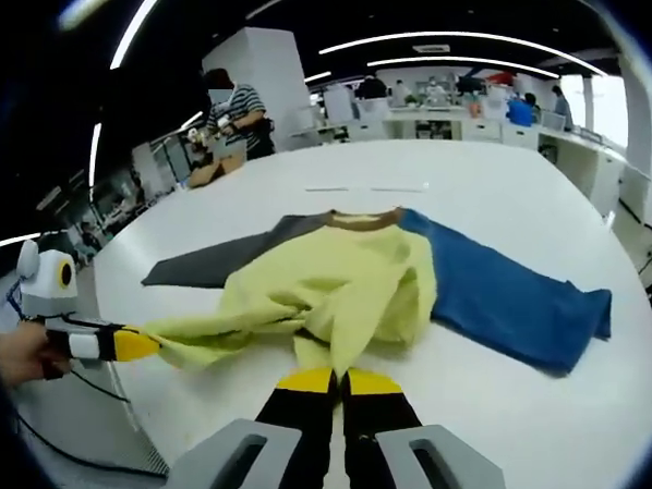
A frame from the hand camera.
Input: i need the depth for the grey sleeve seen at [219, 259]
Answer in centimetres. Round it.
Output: Approximately 39 centimetres.
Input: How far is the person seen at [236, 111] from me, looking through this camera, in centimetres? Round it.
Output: Approximately 134 centimetres.
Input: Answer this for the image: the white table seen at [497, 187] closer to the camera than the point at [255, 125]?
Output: Yes.
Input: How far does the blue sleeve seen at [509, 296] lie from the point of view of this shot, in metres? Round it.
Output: Approximately 0.18 metres.
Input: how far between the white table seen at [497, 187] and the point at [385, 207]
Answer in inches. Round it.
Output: Approximately 11 inches.
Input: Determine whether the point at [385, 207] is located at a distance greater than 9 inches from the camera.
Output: Yes.
